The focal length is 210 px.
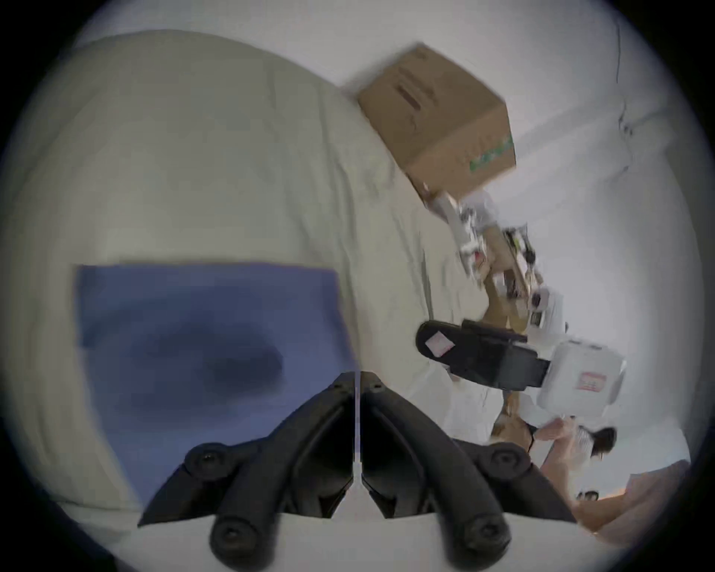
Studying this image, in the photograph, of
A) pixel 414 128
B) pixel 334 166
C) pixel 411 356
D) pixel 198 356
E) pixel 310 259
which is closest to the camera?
pixel 198 356

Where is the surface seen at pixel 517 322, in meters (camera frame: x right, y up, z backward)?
(1.133, -0.250, -1.213)

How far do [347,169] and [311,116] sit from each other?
18.4 centimetres

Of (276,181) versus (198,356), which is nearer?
(198,356)

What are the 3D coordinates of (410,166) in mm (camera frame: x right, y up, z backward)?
(200, 463, -712)

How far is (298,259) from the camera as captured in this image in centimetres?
22.4

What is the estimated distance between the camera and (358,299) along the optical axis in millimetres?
269

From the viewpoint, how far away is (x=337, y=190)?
32.8cm

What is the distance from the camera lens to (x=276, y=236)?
21.4 cm

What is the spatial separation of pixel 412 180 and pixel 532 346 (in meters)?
0.82

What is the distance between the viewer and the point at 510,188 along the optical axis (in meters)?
1.94

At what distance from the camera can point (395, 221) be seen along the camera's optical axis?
17.45 inches

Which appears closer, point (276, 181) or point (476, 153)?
point (276, 181)

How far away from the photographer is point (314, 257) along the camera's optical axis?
24.1cm

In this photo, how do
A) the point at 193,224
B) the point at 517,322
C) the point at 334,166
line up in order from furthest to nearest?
the point at 517,322
the point at 334,166
the point at 193,224

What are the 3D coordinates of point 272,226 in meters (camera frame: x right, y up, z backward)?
(-0.094, 0.066, -0.213)

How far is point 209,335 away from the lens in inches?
5.31

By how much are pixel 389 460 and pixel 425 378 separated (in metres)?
0.28

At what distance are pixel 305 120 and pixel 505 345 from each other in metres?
0.52

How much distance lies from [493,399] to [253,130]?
2.940 feet

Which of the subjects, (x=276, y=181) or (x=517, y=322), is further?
(x=517, y=322)

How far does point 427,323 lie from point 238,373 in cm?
16.9

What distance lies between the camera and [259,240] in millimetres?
196
